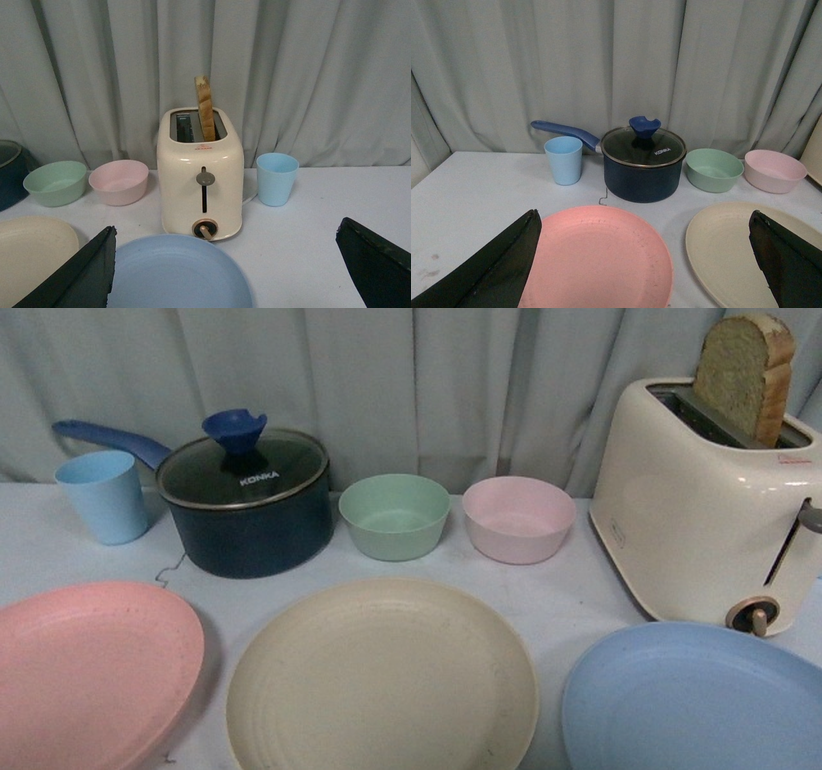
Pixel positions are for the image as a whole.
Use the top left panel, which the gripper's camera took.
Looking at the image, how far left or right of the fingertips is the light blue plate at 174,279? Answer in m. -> 0.036 m left, roughly.
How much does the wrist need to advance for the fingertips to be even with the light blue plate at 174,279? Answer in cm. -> Something like 16.9 cm.
